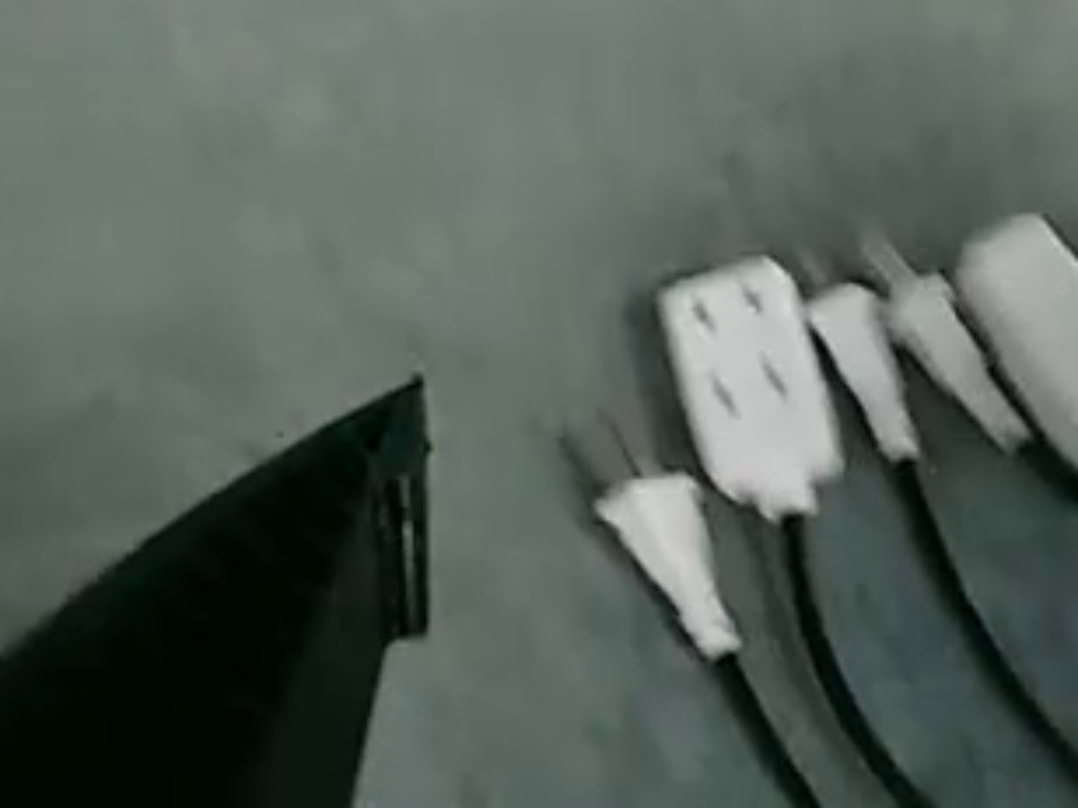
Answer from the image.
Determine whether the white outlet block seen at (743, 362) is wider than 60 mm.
no
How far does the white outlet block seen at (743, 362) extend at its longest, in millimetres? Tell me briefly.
Lengthwise, the white outlet block seen at (743, 362) comes in at around 56 mm.
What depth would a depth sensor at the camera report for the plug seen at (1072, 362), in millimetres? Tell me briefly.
The distance between the lens and the plug seen at (1072, 362) is 332 mm.
